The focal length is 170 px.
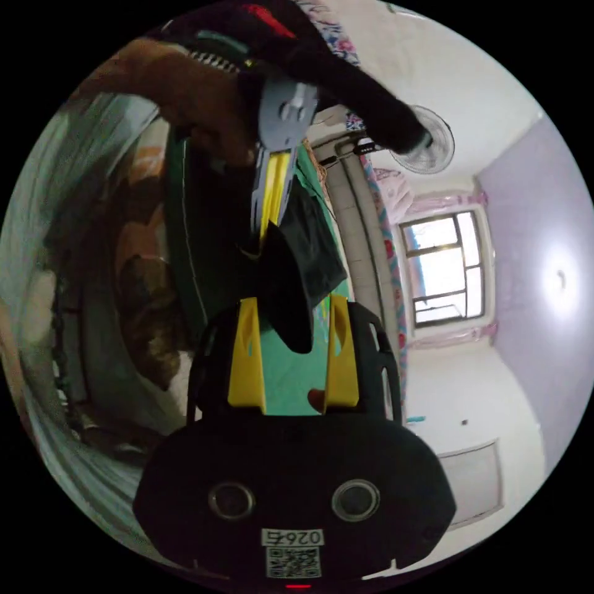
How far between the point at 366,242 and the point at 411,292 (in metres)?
2.48

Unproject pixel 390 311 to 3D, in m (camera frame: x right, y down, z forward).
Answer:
(0.951, 0.111, 1.611)

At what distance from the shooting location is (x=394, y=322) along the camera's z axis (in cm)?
161.1

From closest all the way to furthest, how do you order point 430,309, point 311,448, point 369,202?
point 311,448 → point 369,202 → point 430,309

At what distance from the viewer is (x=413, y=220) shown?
286.9 cm

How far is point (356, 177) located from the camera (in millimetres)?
1361

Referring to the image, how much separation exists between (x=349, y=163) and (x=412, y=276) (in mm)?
2766

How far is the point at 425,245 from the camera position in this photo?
9.508 feet

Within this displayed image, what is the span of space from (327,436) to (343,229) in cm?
177.8

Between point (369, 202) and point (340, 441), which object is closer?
point (340, 441)

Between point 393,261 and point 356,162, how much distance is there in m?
1.03

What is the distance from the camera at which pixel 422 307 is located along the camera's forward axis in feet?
10.12

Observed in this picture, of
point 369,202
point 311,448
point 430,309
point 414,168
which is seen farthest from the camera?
point 430,309

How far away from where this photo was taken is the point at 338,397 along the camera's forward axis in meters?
0.06

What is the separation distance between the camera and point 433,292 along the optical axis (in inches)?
117.40

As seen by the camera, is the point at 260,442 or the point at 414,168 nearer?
the point at 260,442

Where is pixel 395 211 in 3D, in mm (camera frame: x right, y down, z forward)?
(1527, -1390, 2243)

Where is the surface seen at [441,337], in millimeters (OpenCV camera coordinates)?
(2853, 728, 2674)

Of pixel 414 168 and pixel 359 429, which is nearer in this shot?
pixel 359 429

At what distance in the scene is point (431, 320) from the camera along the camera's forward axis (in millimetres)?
2978

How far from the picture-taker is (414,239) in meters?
2.98

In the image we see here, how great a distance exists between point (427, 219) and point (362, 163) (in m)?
2.51

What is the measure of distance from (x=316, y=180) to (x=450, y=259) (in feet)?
11.34
